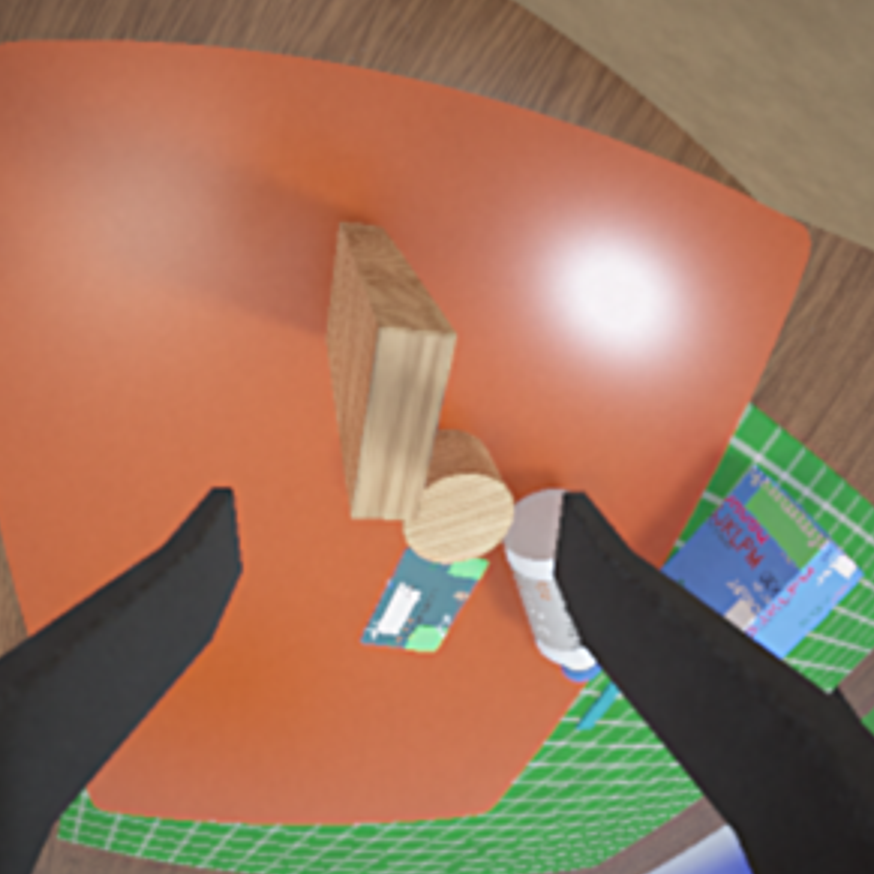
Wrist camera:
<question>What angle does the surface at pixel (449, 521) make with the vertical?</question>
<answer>approx. 90 deg</answer>
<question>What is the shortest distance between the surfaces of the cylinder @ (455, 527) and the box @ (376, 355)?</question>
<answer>approx. 58 millimetres</answer>
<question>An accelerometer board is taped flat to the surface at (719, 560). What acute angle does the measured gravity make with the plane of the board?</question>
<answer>approx. 0 deg</answer>
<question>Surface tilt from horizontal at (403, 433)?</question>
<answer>approx. 0 deg</answer>
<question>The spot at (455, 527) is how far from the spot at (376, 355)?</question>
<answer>approx. 160 millimetres</answer>
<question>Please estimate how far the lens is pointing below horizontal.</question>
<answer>approx. 56 deg</answer>
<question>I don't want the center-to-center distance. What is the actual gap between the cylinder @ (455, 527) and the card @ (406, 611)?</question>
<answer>approx. 25 millimetres</answer>
